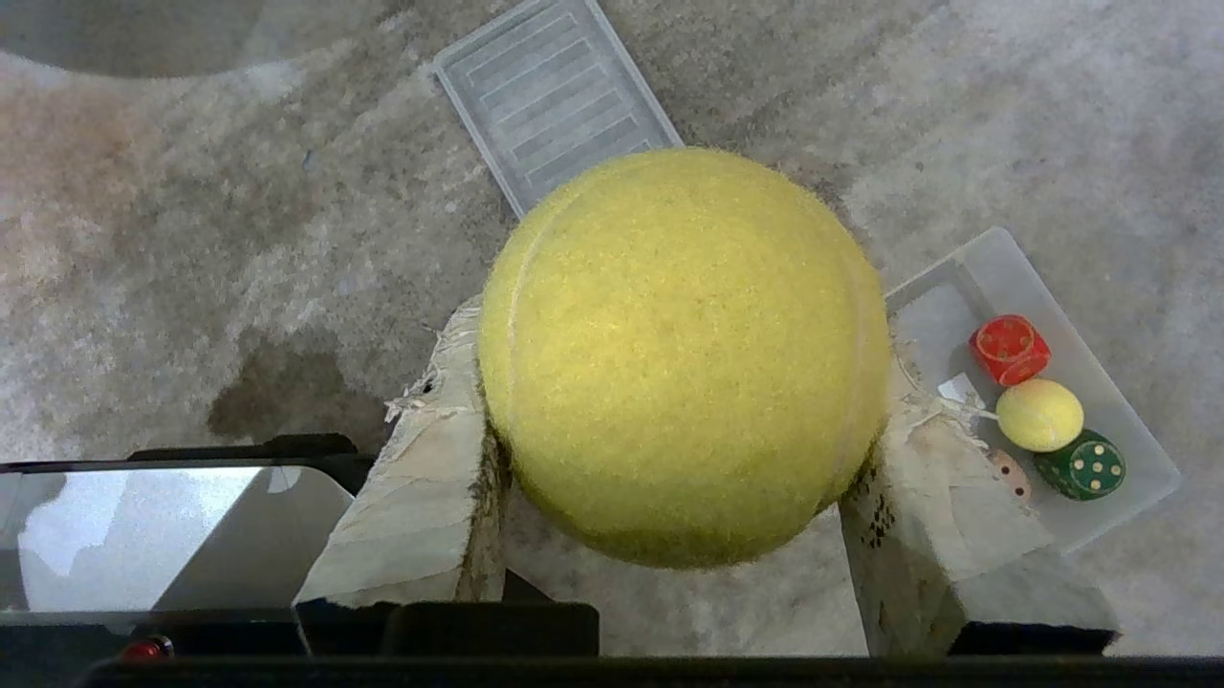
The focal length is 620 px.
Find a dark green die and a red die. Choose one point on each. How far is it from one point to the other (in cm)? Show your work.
Dark green die: pixel (1082, 465), depth: about 53.9 cm
Red die: pixel (1009, 348), depth: about 54.8 cm
Offset across the image: about 12.0 cm
Depth offset = 54.8 - 53.9 = 0.9 cm
Total distance = sqrt(offset across the image^2 + depth offset^2) = sqrt(12.0^2 + 0.9^2) = 12.0 cm
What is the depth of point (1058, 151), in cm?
61.0
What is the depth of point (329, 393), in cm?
64.8
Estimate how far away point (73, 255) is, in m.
0.680
